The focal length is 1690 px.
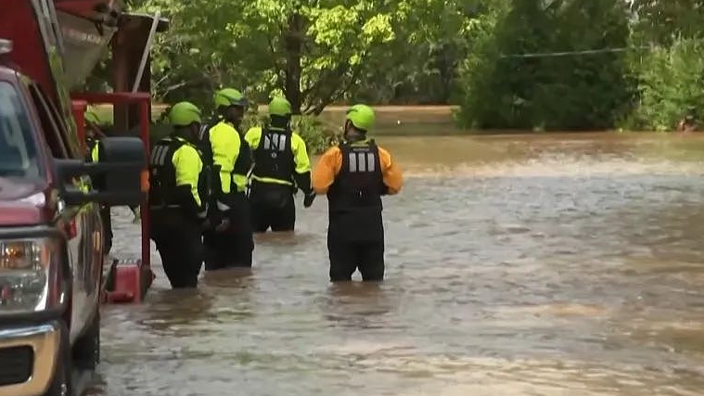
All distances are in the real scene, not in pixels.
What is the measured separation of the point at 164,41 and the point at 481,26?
58.8 ft

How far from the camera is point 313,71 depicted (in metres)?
51.3

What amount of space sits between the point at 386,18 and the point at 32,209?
133 feet

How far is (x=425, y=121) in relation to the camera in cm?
7368

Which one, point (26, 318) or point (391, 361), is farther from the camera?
point (391, 361)

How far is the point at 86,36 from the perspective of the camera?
43.3 feet

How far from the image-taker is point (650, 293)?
47.6 ft

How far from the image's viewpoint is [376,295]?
47.7 ft

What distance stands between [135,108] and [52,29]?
4894 mm

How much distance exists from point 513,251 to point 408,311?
4.87 meters

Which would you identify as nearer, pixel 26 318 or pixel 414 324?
pixel 26 318

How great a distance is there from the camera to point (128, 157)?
8061 mm

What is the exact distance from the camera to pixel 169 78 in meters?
53.1

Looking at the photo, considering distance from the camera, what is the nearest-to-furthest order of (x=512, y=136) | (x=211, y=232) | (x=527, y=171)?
(x=211, y=232)
(x=527, y=171)
(x=512, y=136)

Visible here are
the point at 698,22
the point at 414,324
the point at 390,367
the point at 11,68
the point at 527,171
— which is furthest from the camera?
the point at 527,171

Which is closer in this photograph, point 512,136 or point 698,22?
point 698,22

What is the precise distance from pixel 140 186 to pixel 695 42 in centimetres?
2194

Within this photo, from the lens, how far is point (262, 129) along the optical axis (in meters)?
18.6

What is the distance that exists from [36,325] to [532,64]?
57751 millimetres

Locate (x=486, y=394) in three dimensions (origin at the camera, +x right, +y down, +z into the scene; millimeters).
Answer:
(780, 1140, 9787)

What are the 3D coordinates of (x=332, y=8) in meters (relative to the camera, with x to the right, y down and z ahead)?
(-0.55, -5.32, 47.30)

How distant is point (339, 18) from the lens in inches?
1843

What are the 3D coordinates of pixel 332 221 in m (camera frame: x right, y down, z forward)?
(-0.17, 0.20, 14.87)
